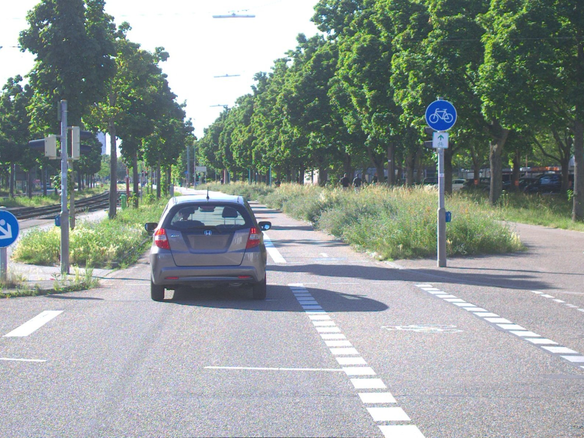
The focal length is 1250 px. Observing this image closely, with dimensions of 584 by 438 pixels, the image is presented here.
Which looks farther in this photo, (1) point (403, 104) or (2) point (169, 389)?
(1) point (403, 104)

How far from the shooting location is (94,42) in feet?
93.7

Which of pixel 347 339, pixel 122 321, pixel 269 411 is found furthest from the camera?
pixel 122 321

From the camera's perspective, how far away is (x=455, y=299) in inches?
707

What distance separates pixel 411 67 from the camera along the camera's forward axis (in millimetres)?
51175

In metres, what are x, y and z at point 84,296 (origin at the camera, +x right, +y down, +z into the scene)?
(-3.14, 1.17, 18.89)

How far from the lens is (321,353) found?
12137 mm

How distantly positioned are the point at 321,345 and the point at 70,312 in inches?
175

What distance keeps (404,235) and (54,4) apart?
9.77 meters

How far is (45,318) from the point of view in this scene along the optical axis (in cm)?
1538

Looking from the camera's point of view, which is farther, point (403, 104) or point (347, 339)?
point (403, 104)

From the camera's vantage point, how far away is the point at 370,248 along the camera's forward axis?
29617mm

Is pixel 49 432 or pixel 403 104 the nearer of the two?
pixel 49 432

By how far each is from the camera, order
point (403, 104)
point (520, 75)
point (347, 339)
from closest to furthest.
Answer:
point (347, 339), point (520, 75), point (403, 104)

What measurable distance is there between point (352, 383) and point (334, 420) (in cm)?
147

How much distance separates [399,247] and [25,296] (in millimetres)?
10069

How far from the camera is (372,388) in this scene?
1007cm

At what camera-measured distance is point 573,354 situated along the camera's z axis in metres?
12.1

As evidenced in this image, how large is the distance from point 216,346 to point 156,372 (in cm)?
184

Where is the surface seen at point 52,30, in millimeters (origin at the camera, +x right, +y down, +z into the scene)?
(-5488, -4276, 28507)

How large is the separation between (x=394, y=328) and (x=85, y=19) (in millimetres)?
16409

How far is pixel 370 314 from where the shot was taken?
1578cm

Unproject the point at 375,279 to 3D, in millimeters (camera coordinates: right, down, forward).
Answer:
(1462, 1056, 21935)
